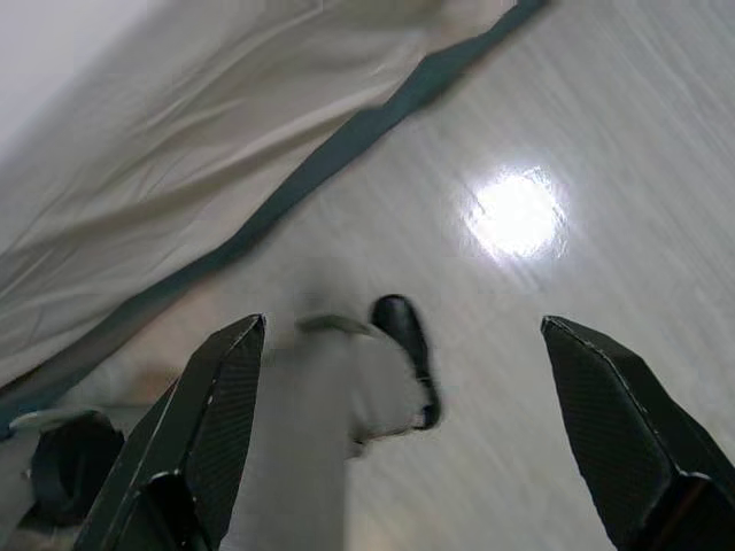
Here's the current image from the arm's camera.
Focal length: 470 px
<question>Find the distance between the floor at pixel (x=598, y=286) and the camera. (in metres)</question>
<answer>The camera is 0.633 metres from the floor at pixel (x=598, y=286).</answer>
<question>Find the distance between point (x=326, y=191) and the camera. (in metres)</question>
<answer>The camera is 0.667 metres from point (x=326, y=191).</answer>
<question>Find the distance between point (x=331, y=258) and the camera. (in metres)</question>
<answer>The camera is 0.680 metres from point (x=331, y=258).</answer>
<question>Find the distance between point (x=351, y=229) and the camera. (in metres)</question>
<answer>The camera is 0.668 metres from point (x=351, y=229).</answer>
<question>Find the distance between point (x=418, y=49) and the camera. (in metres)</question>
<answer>The camera is 0.280 metres from point (x=418, y=49).</answer>
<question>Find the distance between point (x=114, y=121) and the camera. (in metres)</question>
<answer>The camera is 0.184 metres from point (x=114, y=121).</answer>
